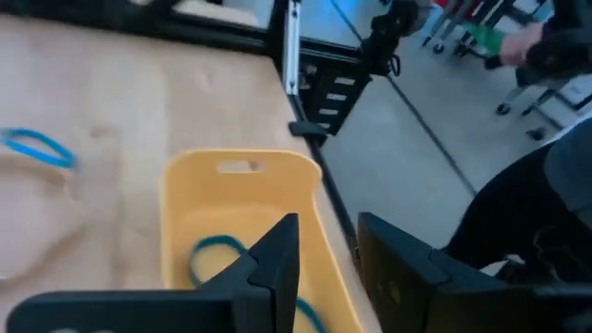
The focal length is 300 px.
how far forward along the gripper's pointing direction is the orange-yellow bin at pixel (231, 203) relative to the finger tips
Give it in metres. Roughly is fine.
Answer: 0.18 metres
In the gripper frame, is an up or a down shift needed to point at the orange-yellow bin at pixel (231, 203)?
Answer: down
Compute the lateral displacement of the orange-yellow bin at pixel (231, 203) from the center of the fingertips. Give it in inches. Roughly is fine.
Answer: left: 3 inches
